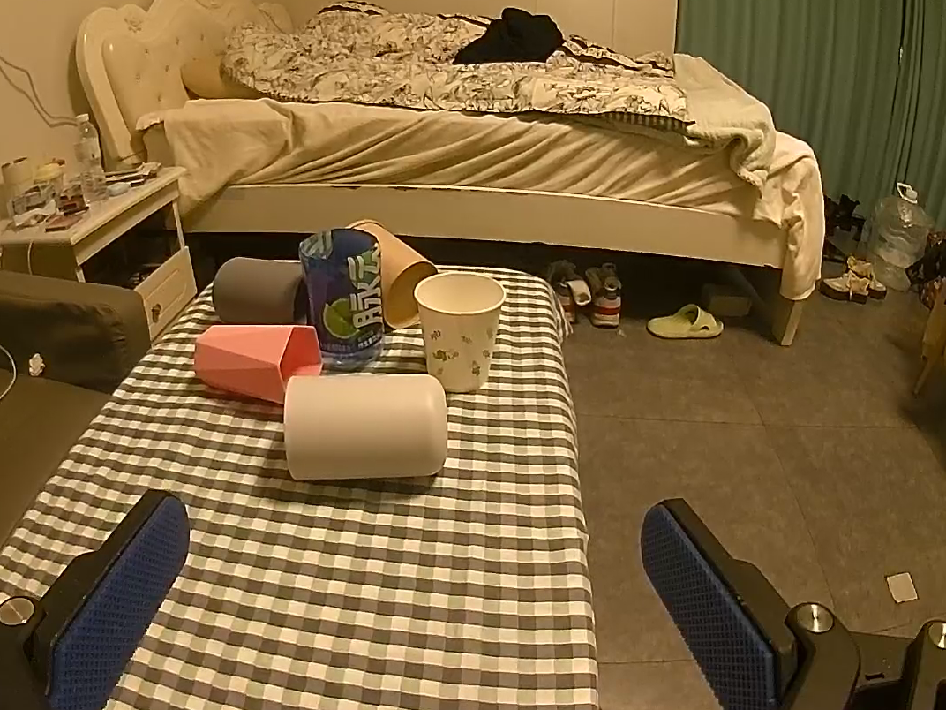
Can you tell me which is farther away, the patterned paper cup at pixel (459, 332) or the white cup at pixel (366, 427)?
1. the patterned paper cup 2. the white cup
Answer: 1
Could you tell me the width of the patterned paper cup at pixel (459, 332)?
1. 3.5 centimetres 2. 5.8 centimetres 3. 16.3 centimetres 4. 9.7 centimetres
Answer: 2
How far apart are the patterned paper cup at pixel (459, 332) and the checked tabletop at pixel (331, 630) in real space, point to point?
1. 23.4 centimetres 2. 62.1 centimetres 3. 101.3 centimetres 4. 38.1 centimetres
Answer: 1
